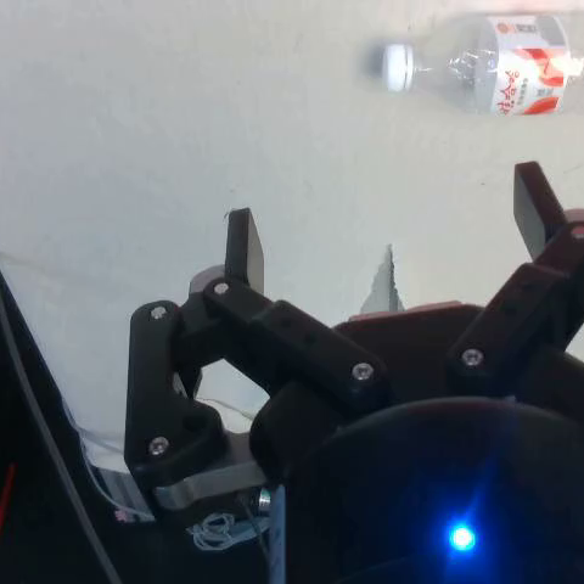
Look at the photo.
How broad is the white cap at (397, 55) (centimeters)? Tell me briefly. The white cap at (397, 55) has a width of 2.1 cm.
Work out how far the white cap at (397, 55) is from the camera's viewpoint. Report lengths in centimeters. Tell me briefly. The white cap at (397, 55) has a depth from the camera of 51.8 cm.
